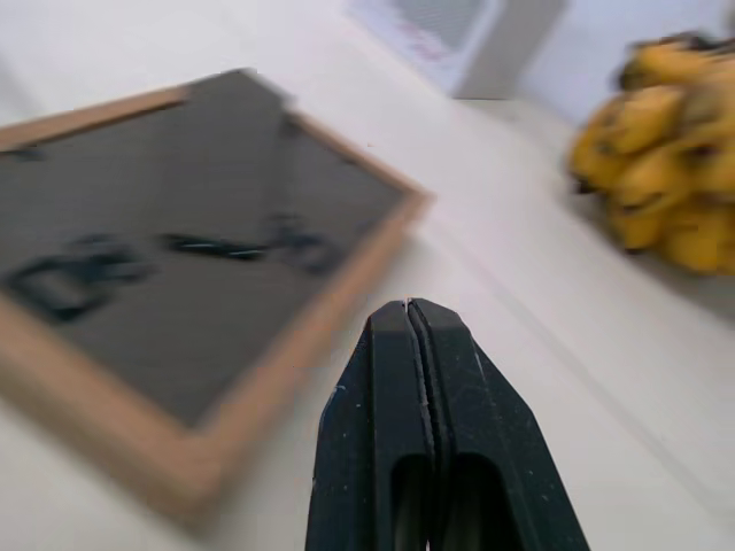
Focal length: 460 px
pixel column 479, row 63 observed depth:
42.6 centimeters.
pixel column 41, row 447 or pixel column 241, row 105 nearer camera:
Pixel column 41, row 447.
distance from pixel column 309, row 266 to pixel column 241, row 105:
10.7 centimeters.
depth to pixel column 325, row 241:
16.7 centimeters.
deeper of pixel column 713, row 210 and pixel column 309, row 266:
Pixel column 713, row 210.
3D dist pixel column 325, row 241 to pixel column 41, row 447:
10.3 centimeters.
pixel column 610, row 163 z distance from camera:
30.8 centimeters.
